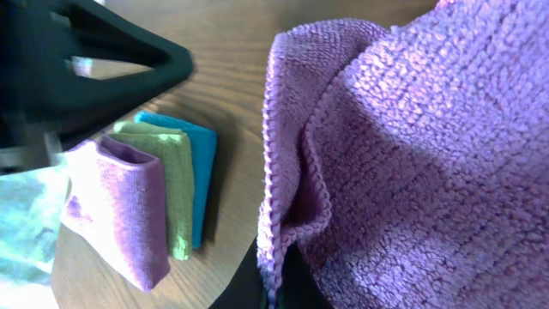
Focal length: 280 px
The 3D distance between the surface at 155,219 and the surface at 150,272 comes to five centimetres.
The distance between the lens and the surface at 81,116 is eleven centimetres.
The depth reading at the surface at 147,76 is fourteen centimetres.
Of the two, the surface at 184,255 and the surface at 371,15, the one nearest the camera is the surface at 371,15.
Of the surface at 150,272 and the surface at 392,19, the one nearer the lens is the surface at 392,19.
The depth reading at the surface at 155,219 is twenty-four centimetres.
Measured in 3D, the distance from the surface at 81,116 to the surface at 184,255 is eighteen centimetres.
